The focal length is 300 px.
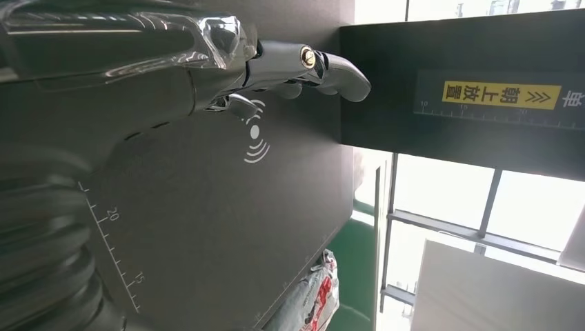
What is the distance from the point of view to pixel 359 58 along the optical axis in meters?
0.30
